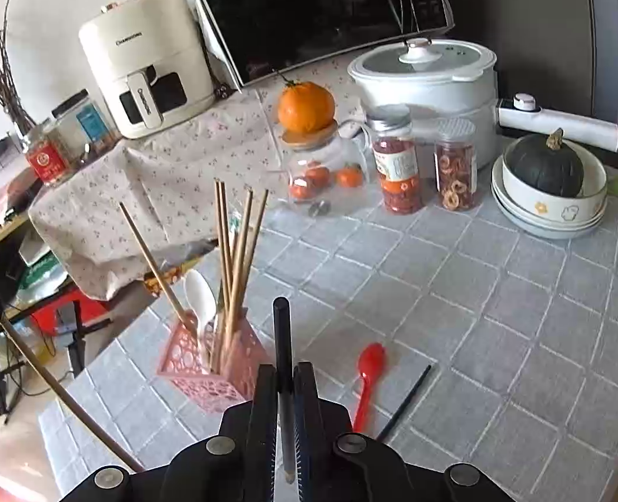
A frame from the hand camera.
pixel (127, 419) camera distance: 371 millimetres
pixel (504, 421) depth estimate: 267 millimetres
pixel (340, 91) z-depth: 695 millimetres
measured depth of pixel (544, 160): 351 millimetres
pixel (349, 451) camera range: 72 millimetres
pixel (577, 162) observed depth: 338 millimetres
pixel (116, 226) camera distance: 729 millimetres
spatial distance pixel (127, 419) to pixel (544, 160): 590 millimetres
